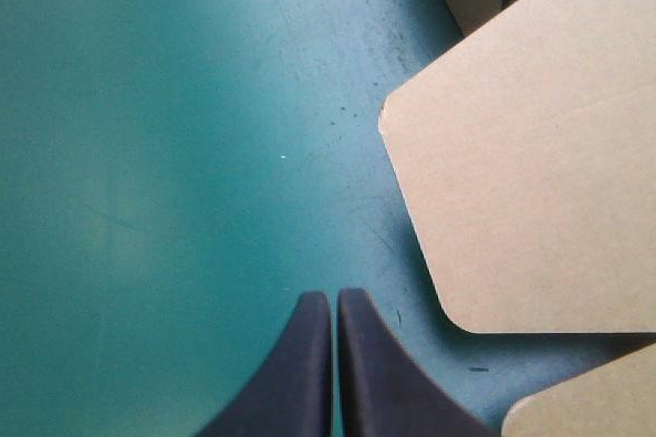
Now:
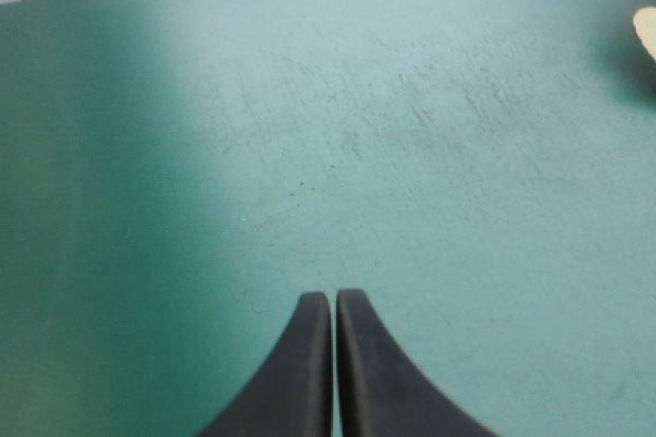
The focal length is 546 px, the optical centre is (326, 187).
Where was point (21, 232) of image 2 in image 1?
[62, 175]
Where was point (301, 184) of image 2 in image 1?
[342, 109]
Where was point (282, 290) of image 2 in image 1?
[328, 242]
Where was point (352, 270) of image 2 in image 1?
[399, 219]
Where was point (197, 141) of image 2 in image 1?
[223, 52]
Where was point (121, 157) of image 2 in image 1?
[145, 77]
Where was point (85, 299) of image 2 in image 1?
[138, 252]
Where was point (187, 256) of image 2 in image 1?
[230, 202]
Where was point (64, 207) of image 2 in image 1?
[98, 144]
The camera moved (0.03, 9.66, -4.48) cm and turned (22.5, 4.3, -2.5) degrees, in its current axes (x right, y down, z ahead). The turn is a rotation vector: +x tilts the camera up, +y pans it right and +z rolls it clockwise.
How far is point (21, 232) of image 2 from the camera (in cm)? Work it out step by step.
In image 1: (62, 175)
Lens distortion: small
Corrected for the turn = (62, 175) rotated by (-22.5, -4.3, 2.5) degrees = (-16, 389)
Parallax in y = 389 − 232 = 157 px
Pixels from centre = 389 − 187 = 202 px
Depth = (focal length × move down − pixels from centre × move ahead) / parallax = (546 × 9.66 − 202 × (-4.48)) / 157 = (5274.36 − (-904.96)) / 157 = 6179.32 / 157 = 39.4 cm
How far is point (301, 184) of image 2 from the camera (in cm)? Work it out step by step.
In image 1: (342, 109)
Lens distortion: small
Corrected for the turn = (342, 109) rotated by (-22.5, -4.3, 2.5) degrees = (299, 327)
Parallax in y = 327 − 184 = 143 px
Pixels from centre = 327 − 187 = 140 px
Depth = (focal length × move down − pixels from centre × move ahead) / parallax = (546 × 9.66 − 140 × (-4.48)) / 143 = (5274.36 − (-627.2)) / 143 = 5901.56 / 143 = 41.3 cm
